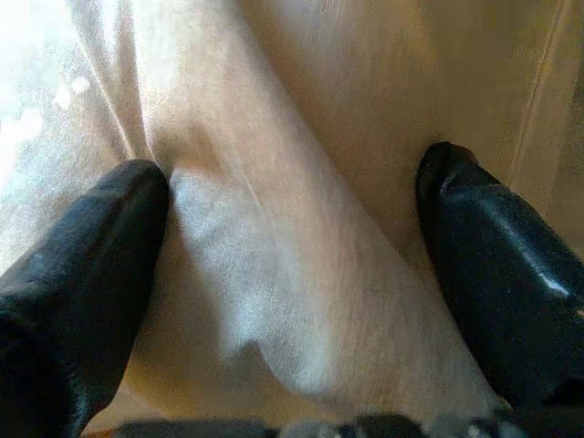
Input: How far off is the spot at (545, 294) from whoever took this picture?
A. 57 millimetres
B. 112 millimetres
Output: A.
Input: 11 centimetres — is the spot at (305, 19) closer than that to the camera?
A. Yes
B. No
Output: A.
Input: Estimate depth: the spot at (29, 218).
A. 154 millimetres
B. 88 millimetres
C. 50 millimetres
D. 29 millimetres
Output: B.
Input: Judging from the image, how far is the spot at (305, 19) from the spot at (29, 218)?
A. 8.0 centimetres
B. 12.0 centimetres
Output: A.
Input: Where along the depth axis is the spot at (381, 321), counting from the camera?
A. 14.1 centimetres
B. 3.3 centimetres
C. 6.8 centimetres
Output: C.
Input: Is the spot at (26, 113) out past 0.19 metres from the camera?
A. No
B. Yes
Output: A.
